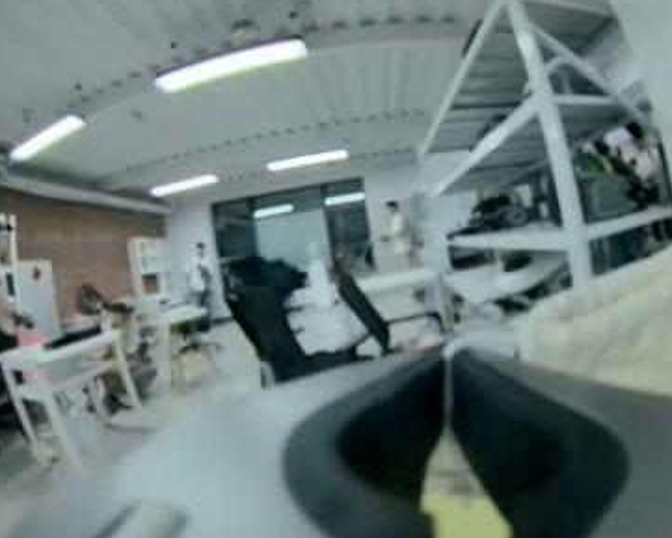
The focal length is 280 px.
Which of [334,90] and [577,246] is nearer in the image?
[577,246]

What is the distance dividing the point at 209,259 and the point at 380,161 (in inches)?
130.18

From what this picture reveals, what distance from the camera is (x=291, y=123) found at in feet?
12.213

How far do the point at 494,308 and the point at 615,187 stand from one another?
80.8cm

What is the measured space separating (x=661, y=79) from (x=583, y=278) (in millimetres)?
715

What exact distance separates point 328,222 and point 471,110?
3278 millimetres

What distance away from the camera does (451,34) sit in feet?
5.455

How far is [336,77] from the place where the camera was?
263.8 cm

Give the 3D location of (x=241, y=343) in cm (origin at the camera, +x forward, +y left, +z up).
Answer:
(439.9, 142.4, -110.4)

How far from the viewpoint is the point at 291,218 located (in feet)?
15.365

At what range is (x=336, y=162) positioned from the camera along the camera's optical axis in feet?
14.596

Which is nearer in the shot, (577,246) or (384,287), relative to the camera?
(577,246)

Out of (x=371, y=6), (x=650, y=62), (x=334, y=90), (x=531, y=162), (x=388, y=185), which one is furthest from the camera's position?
(x=388, y=185)

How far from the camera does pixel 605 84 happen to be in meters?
0.456

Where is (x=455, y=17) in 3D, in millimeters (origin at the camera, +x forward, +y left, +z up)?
(1613, -835, 2118)

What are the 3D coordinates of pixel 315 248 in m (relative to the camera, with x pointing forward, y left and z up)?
(4.664, 0.331, 0.323)

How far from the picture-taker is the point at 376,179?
4328 millimetres

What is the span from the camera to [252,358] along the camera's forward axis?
3.634m

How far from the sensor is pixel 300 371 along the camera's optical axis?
139.5 cm

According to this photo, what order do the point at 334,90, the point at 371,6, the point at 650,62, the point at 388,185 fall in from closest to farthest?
the point at 650,62, the point at 371,6, the point at 334,90, the point at 388,185

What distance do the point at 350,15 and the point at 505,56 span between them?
150.9 cm

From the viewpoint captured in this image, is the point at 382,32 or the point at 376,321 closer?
the point at 376,321

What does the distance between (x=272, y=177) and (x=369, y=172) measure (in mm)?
1615
